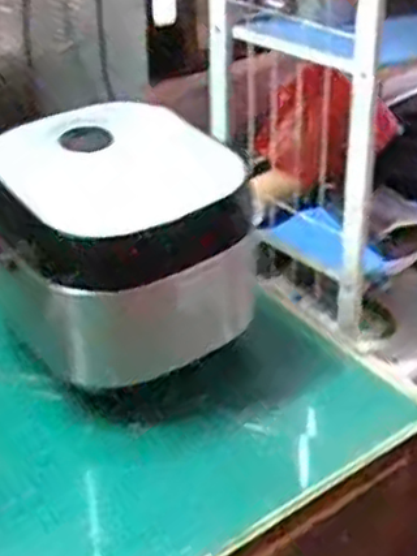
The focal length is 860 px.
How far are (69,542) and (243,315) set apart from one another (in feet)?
0.997

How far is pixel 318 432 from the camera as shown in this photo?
1050 mm

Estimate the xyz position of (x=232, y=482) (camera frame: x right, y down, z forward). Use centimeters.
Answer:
(2.9, 23.4, 104.9)

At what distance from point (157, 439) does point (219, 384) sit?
95 millimetres

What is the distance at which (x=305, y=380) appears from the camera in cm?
104.1

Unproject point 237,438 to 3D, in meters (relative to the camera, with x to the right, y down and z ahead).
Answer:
(0.035, 0.184, 1.047)

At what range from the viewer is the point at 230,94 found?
4.300 feet

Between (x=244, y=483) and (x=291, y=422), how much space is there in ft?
0.291

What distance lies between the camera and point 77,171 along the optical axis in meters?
1.125

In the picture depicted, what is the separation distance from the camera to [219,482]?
3.441 feet

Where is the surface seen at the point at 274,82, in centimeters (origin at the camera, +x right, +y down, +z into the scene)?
(9.9, -29.5, 126.9)

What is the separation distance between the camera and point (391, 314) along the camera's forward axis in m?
1.358

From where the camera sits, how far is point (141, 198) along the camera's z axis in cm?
118.9

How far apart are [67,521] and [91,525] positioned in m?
0.038

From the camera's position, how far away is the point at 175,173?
46.95 inches

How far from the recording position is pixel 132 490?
3.409 feet
